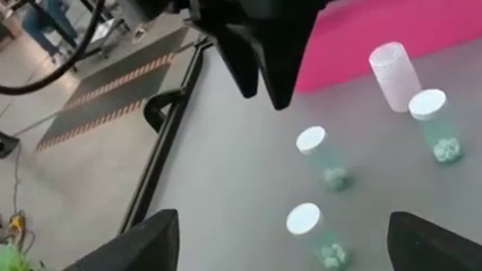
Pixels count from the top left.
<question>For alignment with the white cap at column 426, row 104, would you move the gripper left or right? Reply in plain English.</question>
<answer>Pretty sure it's right.</answer>
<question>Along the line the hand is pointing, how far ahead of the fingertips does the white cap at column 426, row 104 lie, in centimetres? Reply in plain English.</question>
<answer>Something like 20.7 cm.</answer>
